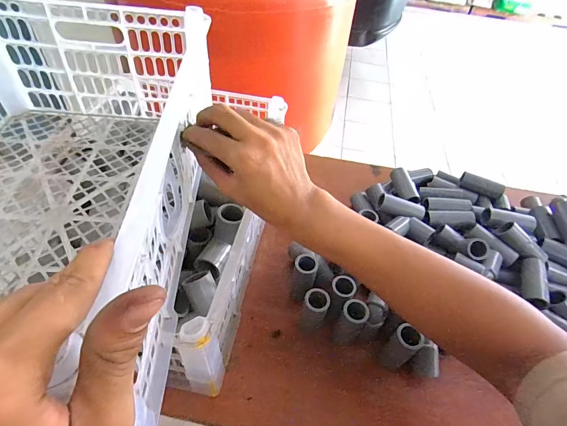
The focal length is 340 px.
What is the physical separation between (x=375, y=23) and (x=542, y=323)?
1.923 meters

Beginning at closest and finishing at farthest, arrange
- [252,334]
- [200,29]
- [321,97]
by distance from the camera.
1. [200,29]
2. [252,334]
3. [321,97]

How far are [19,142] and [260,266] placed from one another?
34.4cm

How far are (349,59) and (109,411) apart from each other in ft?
9.201

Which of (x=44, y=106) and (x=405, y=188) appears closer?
(x=44, y=106)

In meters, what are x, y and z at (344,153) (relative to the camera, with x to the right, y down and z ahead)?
(0.323, -0.316, 1.807)

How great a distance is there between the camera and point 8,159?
395mm

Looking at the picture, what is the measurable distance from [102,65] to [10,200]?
0.627 feet

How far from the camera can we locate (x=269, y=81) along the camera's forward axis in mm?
995

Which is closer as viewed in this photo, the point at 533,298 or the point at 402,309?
the point at 402,309

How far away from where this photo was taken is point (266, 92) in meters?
1.010

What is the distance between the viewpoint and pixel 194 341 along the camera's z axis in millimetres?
279

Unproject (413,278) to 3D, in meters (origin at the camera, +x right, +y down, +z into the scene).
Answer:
(0.120, 0.060, 0.311)

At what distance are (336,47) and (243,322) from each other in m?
0.936

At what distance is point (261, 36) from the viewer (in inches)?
35.49

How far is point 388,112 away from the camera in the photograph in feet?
6.994

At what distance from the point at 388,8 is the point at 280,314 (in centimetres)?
188.8

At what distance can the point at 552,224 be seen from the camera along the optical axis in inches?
20.78

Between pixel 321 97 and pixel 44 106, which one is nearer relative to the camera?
pixel 44 106

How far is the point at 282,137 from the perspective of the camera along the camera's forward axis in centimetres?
30.6

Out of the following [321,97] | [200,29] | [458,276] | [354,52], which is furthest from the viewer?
[354,52]

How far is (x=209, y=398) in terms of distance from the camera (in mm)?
375

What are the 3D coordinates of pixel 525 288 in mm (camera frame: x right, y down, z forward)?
(337, 104, 472)
